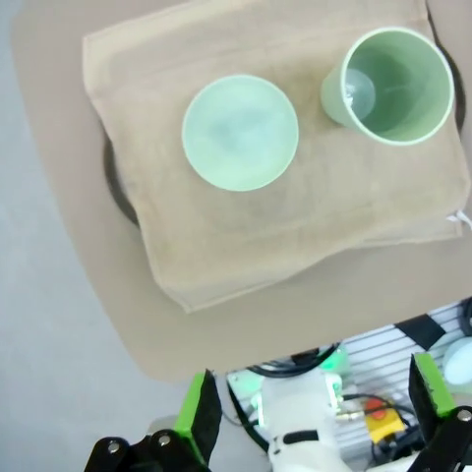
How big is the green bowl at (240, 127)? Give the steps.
Physical size: about 12.3 cm
Edges: (182, 133), (298, 133)
Apparent size = 298 - 182 = 116 px
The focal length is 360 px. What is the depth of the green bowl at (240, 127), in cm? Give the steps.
Distance from the camera = focal length * physical size / apparent size = 360 * 12.3 / 116 = 38.2 cm
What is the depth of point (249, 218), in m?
0.42
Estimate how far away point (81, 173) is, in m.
0.37
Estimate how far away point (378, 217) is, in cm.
44.3
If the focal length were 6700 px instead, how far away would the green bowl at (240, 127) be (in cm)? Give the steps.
Distance from the camera = focal length * physical size / apparent size = 6700 * 12.3 / 116 = 710.4 cm
